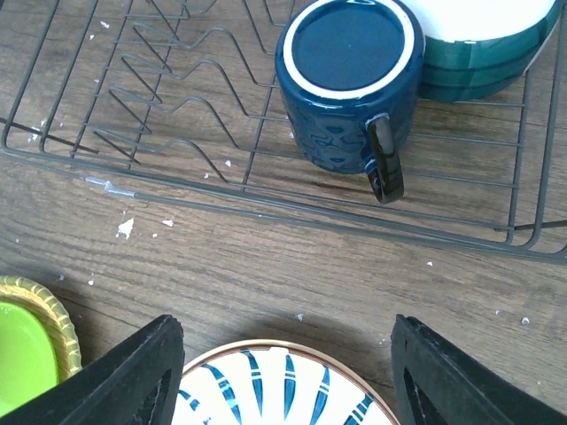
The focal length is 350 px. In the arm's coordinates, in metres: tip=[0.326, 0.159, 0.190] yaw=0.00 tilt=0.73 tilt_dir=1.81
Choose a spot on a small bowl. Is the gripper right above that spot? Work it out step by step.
Small bowl: pixel (257, 381)
Going straight down, the gripper lands at: (335, 317)
Error right in the picture ≈ -0.053 m
Error up in the picture ≈ -0.042 m
Picture right, in the arm's axes = (cos(yaw), sin(yaw)) = (cos(0.00), sin(0.00)) = (1.000, 0.000)
Picture up, in the arm's axes = (-sin(yaw), cos(yaw)) = (0.000, 1.000)
Move = error right × picture right + error up × picture up = -0.053 × (1.000, 0.000) + (-0.042) × (0.000, 1.000) = (-0.053, -0.042) m
Goal = tip + move = (0.326, 0.159) + (-0.053, -0.042) = (0.273, 0.117) m
Length of the move = √((-0.053)² + (-0.042)²) = 0.068 m
Lined up (within 0.02 m)? 0.068 ≥ 0.02, so no
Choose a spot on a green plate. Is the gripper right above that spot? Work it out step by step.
Green plate: pixel (28, 362)
Going straight down, the gripper lands at: (335, 317)
Error right in the picture ≈ -0.260 m
Error up in the picture ≈ -0.041 m
Picture right, in the arm's axes = (cos(yaw), sin(yaw)) = (cos(0.00), sin(0.00)) = (1.000, 0.000)
Picture up, in the arm's axes = (-sin(yaw), cos(yaw)) = (0.000, 1.000)
Move = error right × picture right + error up × picture up = -0.260 × (1.000, 0.000) + (-0.041) × (0.000, 1.000) = (-0.260, -0.041) m
Goal = tip + move = (0.326, 0.159) + (-0.260, -0.041) = (0.066, 0.118) m
Length of the move = √((-0.260)² + (-0.041)²) = 0.263 m
Lined up (within 0.02 m)? 0.263 ≥ 0.02, so no
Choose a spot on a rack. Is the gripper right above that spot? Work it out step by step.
Rack: pixel (162, 106)
Going straight down, the gripper lands at: (335, 317)
Error right in the picture ≈ -0.161 m
Error up in the picture ≈ 0.196 m
Picture right, in the arm's axes = (cos(yaw), sin(yaw)) = (cos(0.00), sin(0.00)) = (1.000, 0.000)
Picture up, in the arm's axes = (-sin(yaw), cos(yaw)) = (0.000, 1.000)
Move = error right × picture right + error up × picture up = -0.161 × (1.000, 0.000) + 0.196 × (0.000, 1.000) = (-0.161, 0.196) m
Goal = tip + move = (0.326, 0.159) + (-0.161, 0.196) = (0.165, 0.355) m
Length of the move = √((-0.161)² + 0.196²) = 0.254 m
Lined up (within 0.02 m)? 0.254 ≥ 0.02, so no
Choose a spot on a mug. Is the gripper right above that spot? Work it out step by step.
Mug: pixel (349, 55)
Going straight down, the gripper lands at: (335, 317)
Error right in the picture ≈ 0.020 m
Error up in the picture ≈ 0.140 m
Picture right, in the arm's axes = (cos(yaw), sin(yaw)) = (cos(0.00), sin(0.00)) = (1.000, 0.000)
Picture up, in the arm's axes = (-sin(yaw), cos(yaw)) = (0.000, 1.000)
Move = error right × picture right + error up × picture up = 0.020 × (1.000, 0.000) + 0.140 × (0.000, 1.000) = (0.020, 0.140) m
Goal = tip + move = (0.326, 0.159) + (0.020, 0.140) = (0.346, 0.299) m
Length of the move = √(0.020² + 0.140²) = 0.141 m
Lined up (within 0.02 m)? 0.141 ≥ 0.02, so no
